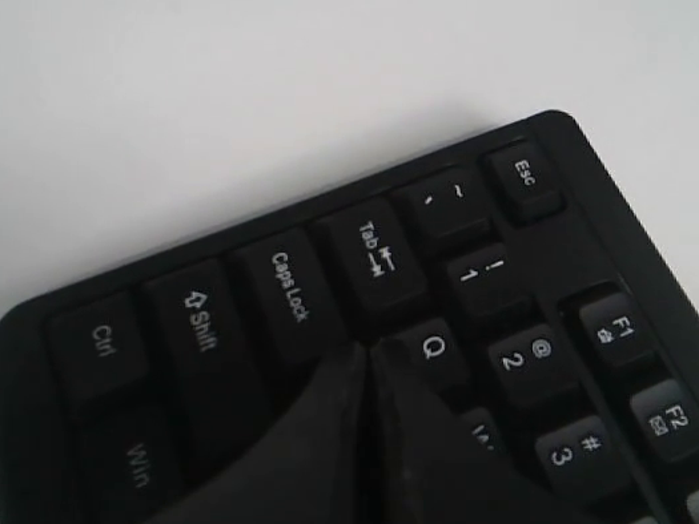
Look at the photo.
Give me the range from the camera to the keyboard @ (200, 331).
That's 131 mm.
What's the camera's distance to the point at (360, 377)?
I'd estimate 100 mm.
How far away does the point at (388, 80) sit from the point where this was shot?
I'd say 178 mm.
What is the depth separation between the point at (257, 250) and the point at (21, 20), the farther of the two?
Looks like 44 mm.
